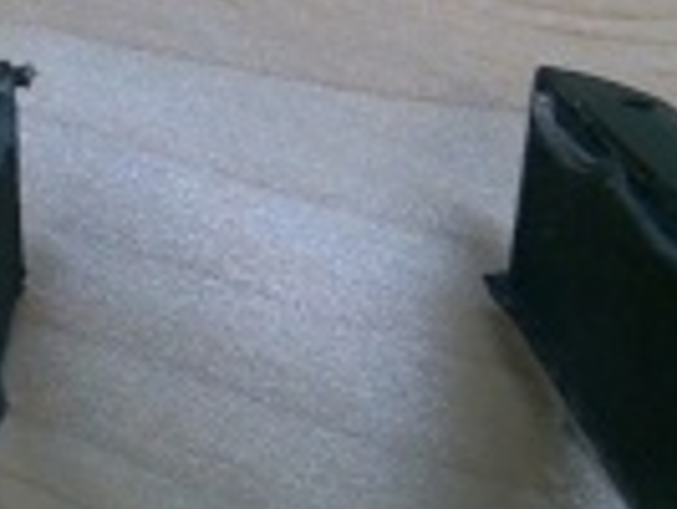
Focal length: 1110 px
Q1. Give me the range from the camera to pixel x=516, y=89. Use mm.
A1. Somewhere near 123 millimeters.

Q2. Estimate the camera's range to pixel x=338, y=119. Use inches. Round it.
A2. Maybe 5 inches.

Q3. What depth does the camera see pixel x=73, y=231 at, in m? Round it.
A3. It's about 0.11 meters away.

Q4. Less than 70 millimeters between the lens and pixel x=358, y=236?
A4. Nope.

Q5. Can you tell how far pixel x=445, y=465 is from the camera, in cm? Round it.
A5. It's 11 centimeters away.

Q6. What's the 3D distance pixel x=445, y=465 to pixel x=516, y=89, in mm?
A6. They're about 42 millimeters apart.

